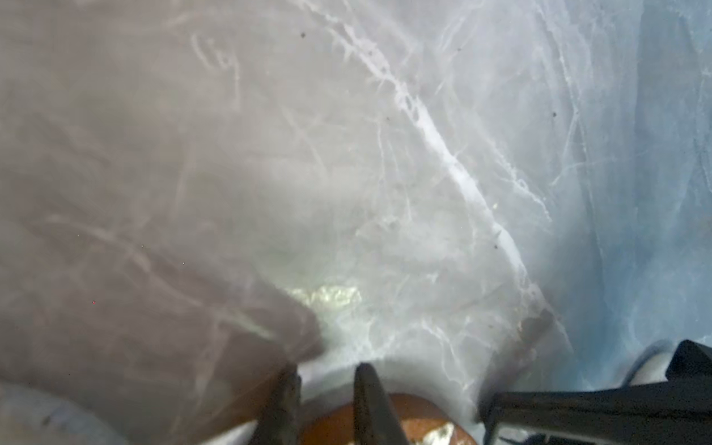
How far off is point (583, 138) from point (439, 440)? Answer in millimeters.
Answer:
approx 119 mm
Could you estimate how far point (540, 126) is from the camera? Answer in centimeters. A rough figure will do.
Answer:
About 14 cm.
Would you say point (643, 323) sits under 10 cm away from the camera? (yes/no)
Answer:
no
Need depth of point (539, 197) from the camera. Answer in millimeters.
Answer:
It's roughly 149 mm from the lens.
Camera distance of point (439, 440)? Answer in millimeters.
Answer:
Depth: 126 mm.
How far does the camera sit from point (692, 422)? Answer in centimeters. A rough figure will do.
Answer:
It's about 14 cm away.
